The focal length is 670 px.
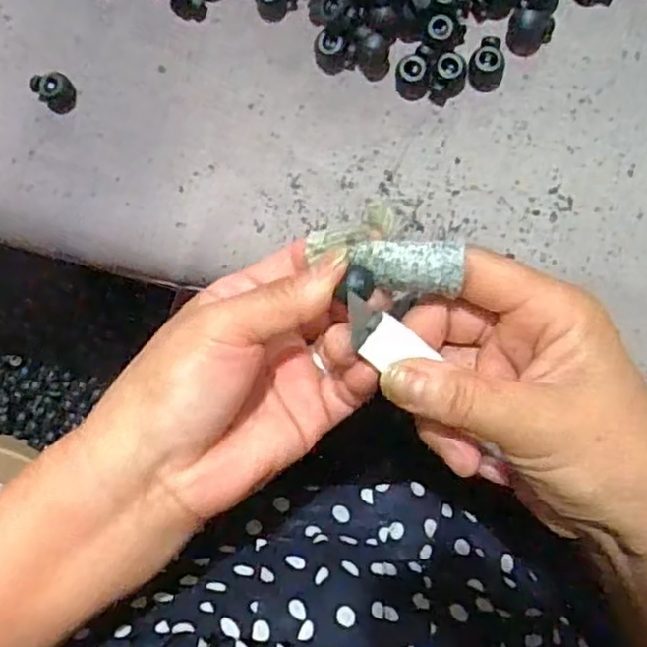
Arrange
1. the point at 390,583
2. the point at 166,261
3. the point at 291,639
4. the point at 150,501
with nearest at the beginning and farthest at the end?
the point at 150,501, the point at 291,639, the point at 390,583, the point at 166,261

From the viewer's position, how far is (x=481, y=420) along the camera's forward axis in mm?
233

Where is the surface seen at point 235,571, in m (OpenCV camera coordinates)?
(-0.040, 0.113, 0.305)

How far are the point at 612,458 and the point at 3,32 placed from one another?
34.5 cm

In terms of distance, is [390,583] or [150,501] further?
[390,583]

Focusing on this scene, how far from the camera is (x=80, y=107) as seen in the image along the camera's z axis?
0.333m

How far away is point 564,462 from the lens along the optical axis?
8.89 inches

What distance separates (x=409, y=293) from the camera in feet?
0.849

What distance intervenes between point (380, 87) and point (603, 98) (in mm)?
102

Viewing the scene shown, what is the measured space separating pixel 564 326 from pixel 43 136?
0.261 meters

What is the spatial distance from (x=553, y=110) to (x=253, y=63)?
0.143 meters

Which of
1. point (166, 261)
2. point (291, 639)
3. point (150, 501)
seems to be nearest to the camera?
point (150, 501)

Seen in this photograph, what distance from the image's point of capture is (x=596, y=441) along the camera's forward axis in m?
0.224

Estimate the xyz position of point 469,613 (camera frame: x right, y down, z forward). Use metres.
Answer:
(0.063, 0.125, 0.292)

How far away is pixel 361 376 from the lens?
0.830 feet

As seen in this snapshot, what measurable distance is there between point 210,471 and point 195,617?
0.082 m

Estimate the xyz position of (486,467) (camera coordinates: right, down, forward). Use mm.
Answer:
(64, 57, 266)

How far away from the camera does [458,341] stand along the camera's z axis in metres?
0.275

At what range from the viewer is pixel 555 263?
0.999 ft

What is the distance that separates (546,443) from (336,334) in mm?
81

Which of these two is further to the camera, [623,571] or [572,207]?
[572,207]

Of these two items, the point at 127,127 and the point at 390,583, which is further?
the point at 127,127

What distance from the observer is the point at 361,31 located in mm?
306
